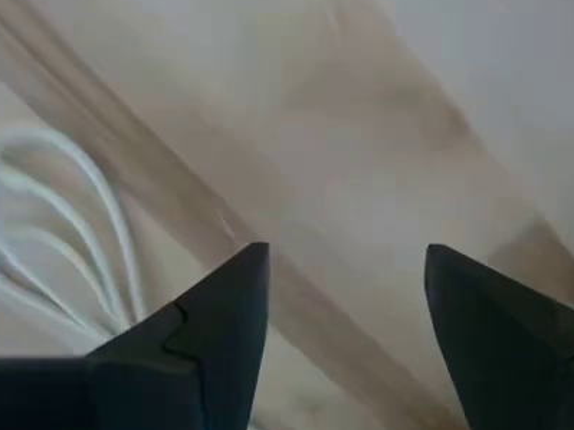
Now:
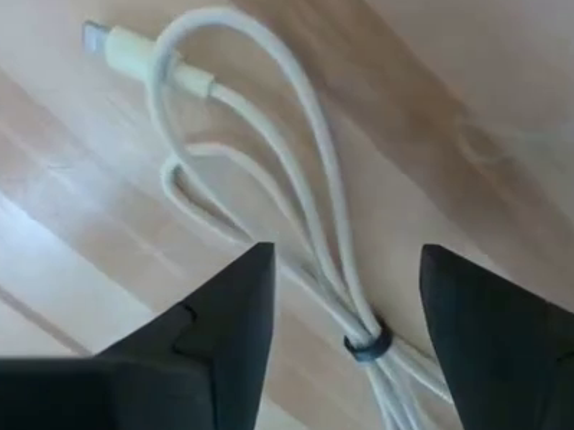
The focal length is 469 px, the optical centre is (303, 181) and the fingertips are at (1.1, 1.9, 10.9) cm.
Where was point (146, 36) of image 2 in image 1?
out of view
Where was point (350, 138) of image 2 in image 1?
[143, 224]
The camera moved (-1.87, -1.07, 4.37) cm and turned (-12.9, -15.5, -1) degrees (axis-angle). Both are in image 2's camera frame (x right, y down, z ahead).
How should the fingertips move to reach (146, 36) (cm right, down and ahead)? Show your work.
Match in image 1: out of view, so can't triangulate
Depth: about 10.6 cm
Right of the camera = (x - centre x) * depth / focal length = (146 - 303) * 10.6 / 469 = -3.5 cm
Down from the camera = (y - centre y) * depth / focal length = (36 - 181) * 10.6 / 469 = -3.3 cm
From the fingertips = (right, down, depth) - fingertips = (-3.5, -3.3, 10.6) - (1.1, 1.9, 10.9) = (-4.6, -5.2, -0.3) cm
Between the fingers? no
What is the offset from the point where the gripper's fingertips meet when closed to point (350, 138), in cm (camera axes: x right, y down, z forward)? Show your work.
Match in image 1: (143, 224)
Lens distortion: small
Without the rotation = (143, 224) rotated by (12.9, 15.5, 1) degrees = (276, 116)
Shift in x = 276 - 350 = -74 px
Pixels from centre = 276 - 303 = -27 px
Depth = (focal length * move right - pixels from centre * move ahead) / shift = (469 * (-1.87) - (-27) * 4.37) / (-74) = (-877.03 - (-117.99)) / (-74) = -759.04 / (-74) = 10.3 cm
Right of the camera = (x - centre x) * depth / focal length = (350 - 303) * 10.3 / 469 = 1.0 cm
Down from the camera = (y - centre y) * depth / focal length = (138 - 181) * 10.3 / 469 = -0.9 cm
From the fingertips = (right, down, depth) - fingertips = (1.0, -0.9, 10.3) - (1.1, 1.9, 10.9) = (-0.1, -2.8, -0.6) cm
Between the fingers? no
